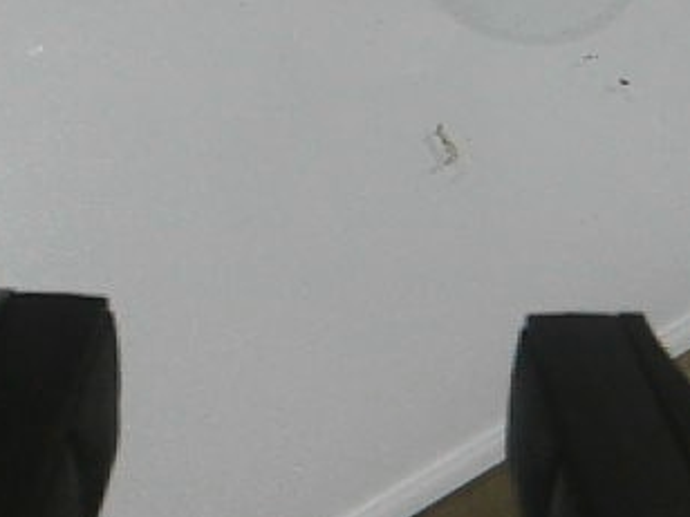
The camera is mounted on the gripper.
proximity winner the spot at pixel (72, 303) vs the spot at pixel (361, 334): The spot at pixel (72, 303)
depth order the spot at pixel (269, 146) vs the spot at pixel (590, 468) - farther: The spot at pixel (269, 146)
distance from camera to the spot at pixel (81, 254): 36.8 centimeters
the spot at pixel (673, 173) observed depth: 39.7 centimeters
